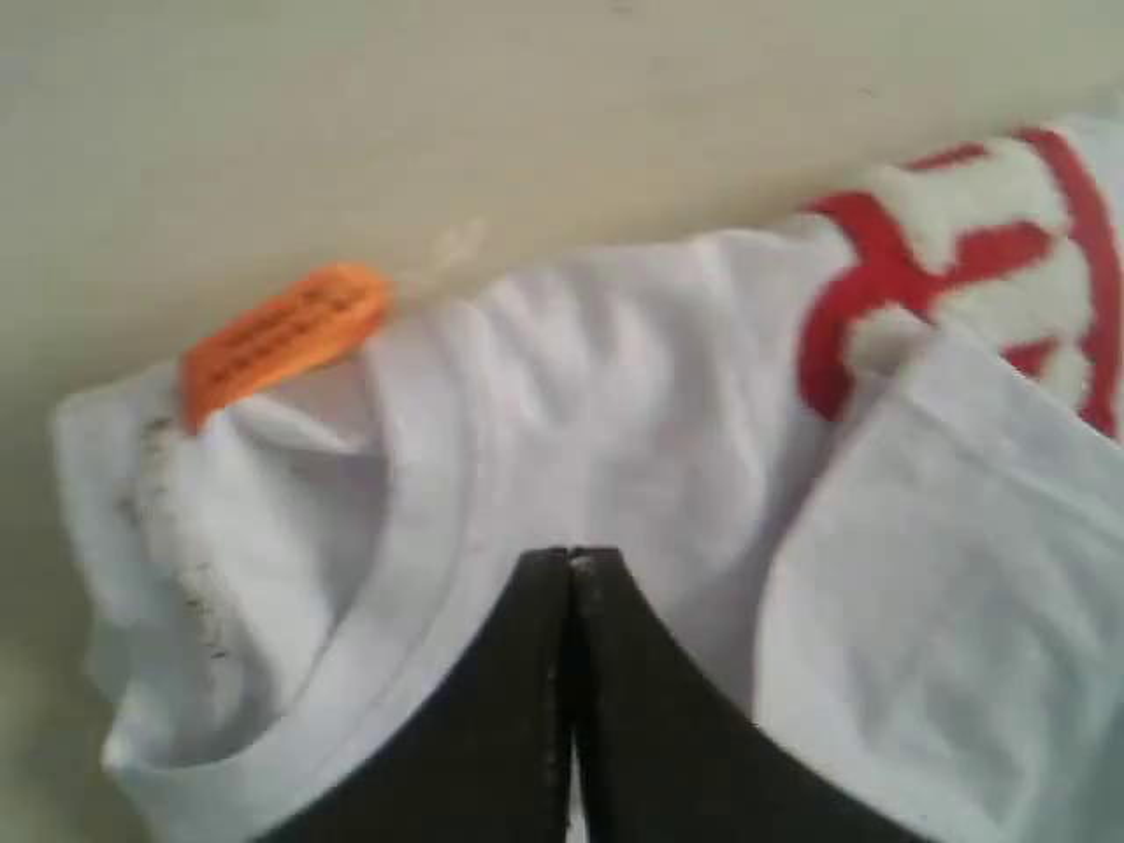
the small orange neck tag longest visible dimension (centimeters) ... 4.8
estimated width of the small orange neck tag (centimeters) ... 1.7
